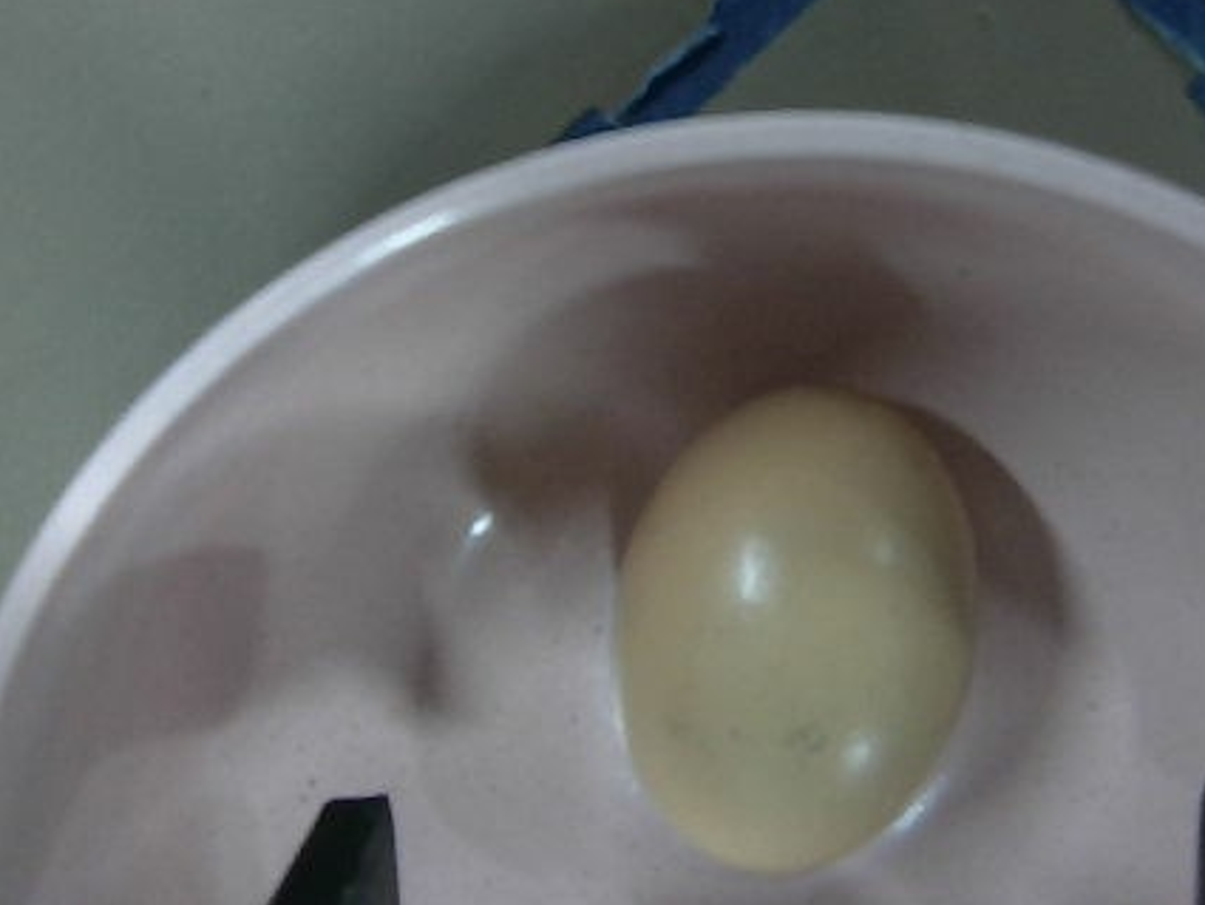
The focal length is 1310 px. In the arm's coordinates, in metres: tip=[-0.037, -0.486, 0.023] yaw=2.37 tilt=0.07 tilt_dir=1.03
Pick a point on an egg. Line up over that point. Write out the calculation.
Egg: pixel (795, 602)
Going straight down, the gripper lands at: (786, 824)
Offset right in the picture: about 0.000 m
Offset up in the picture: about 0.032 m
Picture right, in the arm's axes = (cos(yaw), sin(yaw)) = (cos(2.37), sin(2.37)) = (-0.717, 0.697)
Picture up, in the arm's axes = (-sin(yaw), cos(yaw)) = (-0.697, -0.717)
Move = offset right * picture right + offset up * picture up = 0.000 * (-0.717, 0.697) + 0.032 * (-0.697, -0.717) = (-0.022, -0.023) m
Goal = tip + move = (-0.037, -0.486) + (-0.022, -0.023) = (-0.059, -0.509) m
Length of the move = sqrt((-0.022)^2 + (-0.023)^2) = 0.032 m
Lined up already (within 0.02 m)? 0.032 >= 0.02, so no
